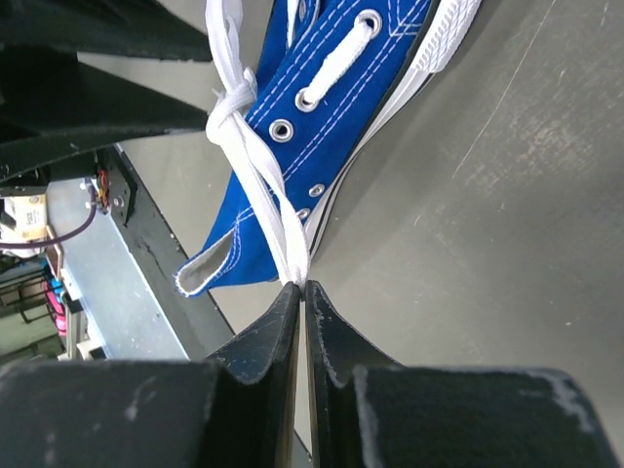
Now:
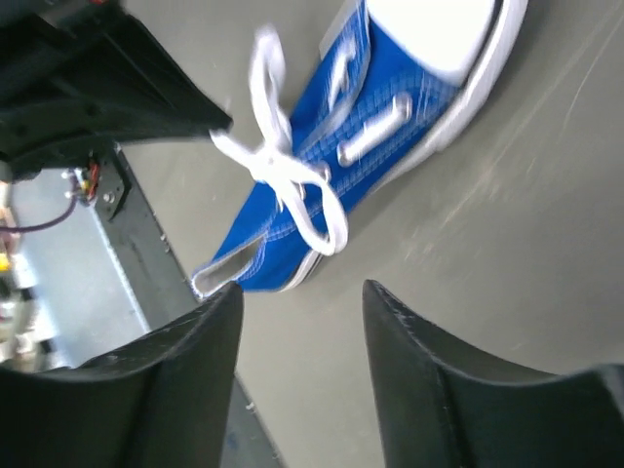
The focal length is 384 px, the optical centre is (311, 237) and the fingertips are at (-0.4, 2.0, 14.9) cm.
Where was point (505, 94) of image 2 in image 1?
out of view
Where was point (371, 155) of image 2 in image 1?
[339, 91]
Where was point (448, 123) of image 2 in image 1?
[437, 25]
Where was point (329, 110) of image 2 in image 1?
[288, 46]
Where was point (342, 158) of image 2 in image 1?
[301, 101]
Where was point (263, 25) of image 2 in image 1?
out of view
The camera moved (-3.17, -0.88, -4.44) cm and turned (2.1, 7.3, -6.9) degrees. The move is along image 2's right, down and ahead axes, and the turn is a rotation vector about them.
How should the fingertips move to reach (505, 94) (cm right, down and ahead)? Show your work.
Same point in image 1: out of view, so can't triangulate
Depth ~ 19.2 cm
Right of the camera ~ 9.8 cm
Down from the camera ~ -7.3 cm
Offset = (right, down, depth) - fingertips = (9.8, -7.3, 19.2) - (-0.4, 2.0, 14.9) = (10.2, -9.3, 4.3) cm
Between the fingers? no
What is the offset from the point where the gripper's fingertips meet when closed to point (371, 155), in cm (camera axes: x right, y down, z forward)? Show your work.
Same point in image 1: (339, 91)
Lens distortion: small
Without the rotation = (339, 91) rotated by (-2.1, -7.3, 6.9) degrees = (306, 109)
Parallax in x = 306 - 371 = -65 px
Pixels from centre = 306 - 311 = -5 px
Depth = (focal length * move right - pixels from centre * move ahead) / parallax = (384 * (-3.17) - (-5) * (-4.44)) / (-65) = (-1217.28 - 22.2) / (-65) = -1239.48 / (-65) = 19.1 cm
Right of the camera = (x - centre x) * depth / focal length = (371 - 311) * 19.1 / 384 = 3.0 cm
Down from the camera = (y - centre y) * depth / focal length = (155 - 237) * 19.1 / 384 = -4.1 cm
Offset = (right, down, depth) - fingertips = (3.0, -4.1, 19.1) - (-0.4, 2.0, 14.9) = (3.4, -6.1, 4.2) cm
Between the fingers? no
